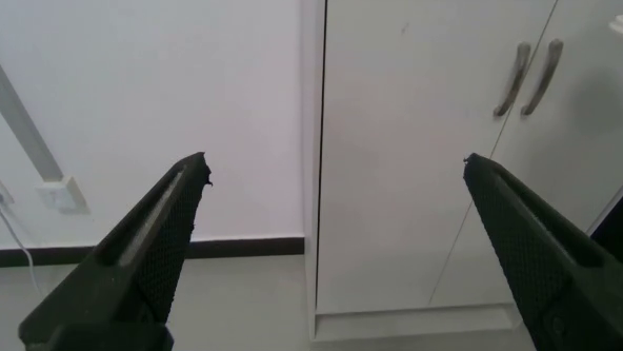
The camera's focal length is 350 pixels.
Question: How far away does the point at x=27, y=133 sit from the point where this was shot? Reply in plain English.
Answer: Looks like 517 mm.

Question: How far away does the point at x=17, y=299 sit from the point where this was shot? Reply in plain English.
Answer: Looks like 656 mm.

Question: How far away does the point at x=410, y=130 sit from the point where this was shot? Reply in plain English.
Answer: Looks like 341 mm.

Question: How far away does the point at x=422, y=53 sit from the point where this was shot? Reply in plain English.
Answer: Looks like 293 mm.

Question: How far away does the point at x=557, y=2 sit from the point where this was shot? Reply in plain English.
Answer: Looks like 281 mm.

Question: How far away does the point at x=413, y=251 sit from the point where this was shot? Reply in plain English.
Answer: Looks like 468 mm.

Question: Work out how far the point at x=584, y=110 is from the camera's viewpoint. Reply in plain English.
Answer: It's roughly 350 mm from the lens.

Question: What's the straight distance from the point at x=557, y=2 over to the point at x=584, y=110? Reply in plain English.
Answer: Around 128 mm, point to point.

